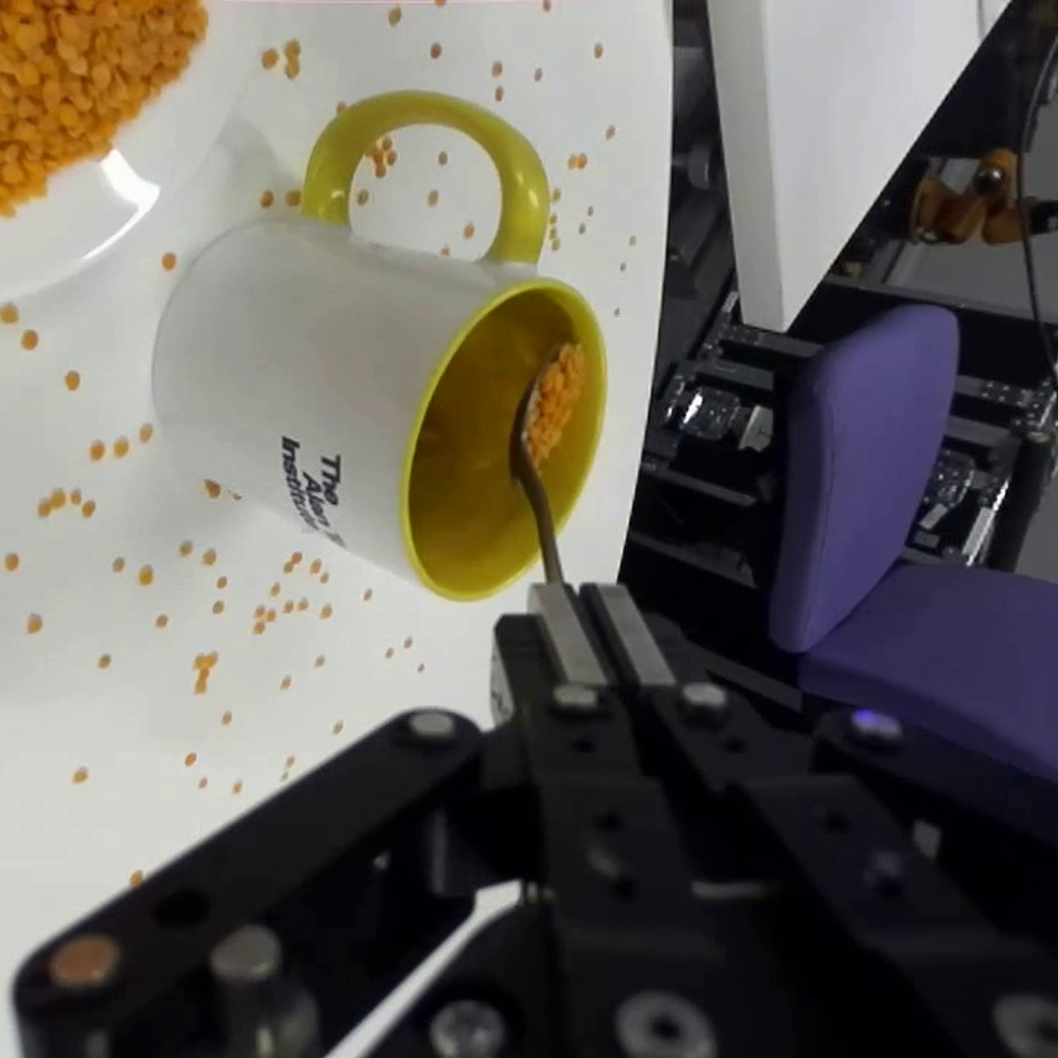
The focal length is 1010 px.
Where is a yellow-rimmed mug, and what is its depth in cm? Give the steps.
Pixel: (354, 350)
Endpoints: (310, 529), (506, 125)
Span in pixels = sqrt((506 - 310)^2 + (529 - 125)^2) = 449 px
True span ≈ 10.7 cm
Depth = focal length * true span / span in pixels = 1010 * 10.7 / 449 = 24.1 cm
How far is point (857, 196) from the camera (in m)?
0.545
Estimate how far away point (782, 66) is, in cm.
43.3
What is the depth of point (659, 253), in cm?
46.6
